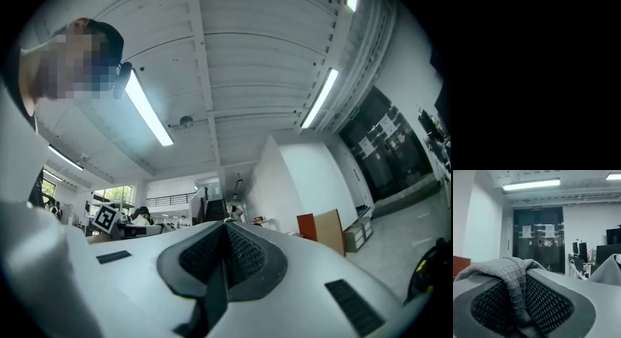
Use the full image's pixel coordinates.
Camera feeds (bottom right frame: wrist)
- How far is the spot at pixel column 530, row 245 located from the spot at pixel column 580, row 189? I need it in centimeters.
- 252.7 cm
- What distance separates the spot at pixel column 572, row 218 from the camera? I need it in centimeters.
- 410.0 cm
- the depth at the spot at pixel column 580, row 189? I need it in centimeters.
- 281.2 cm
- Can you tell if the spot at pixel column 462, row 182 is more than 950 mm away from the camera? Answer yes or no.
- yes
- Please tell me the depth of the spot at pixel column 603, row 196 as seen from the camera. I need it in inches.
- 136.5 in
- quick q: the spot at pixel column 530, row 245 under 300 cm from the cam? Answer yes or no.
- no
